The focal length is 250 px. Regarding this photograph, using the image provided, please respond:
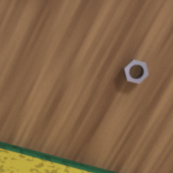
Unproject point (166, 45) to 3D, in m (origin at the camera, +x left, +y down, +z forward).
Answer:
(-0.036, -0.019, 0.117)

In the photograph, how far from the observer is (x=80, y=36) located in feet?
0.37

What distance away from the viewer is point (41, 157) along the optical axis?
0.12 m

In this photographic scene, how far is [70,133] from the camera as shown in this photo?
0.397ft

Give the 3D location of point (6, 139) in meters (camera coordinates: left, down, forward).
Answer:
(0.039, 0.026, 0.120)

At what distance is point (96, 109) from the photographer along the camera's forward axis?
12.0 centimetres

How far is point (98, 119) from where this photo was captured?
0.396 ft

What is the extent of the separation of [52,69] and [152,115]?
0.171ft

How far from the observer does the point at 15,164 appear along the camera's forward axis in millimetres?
103

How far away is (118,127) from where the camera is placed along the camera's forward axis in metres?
0.12

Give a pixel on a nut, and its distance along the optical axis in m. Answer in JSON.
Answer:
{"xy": [141, 75], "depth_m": 0.115}

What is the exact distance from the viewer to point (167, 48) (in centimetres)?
11.7
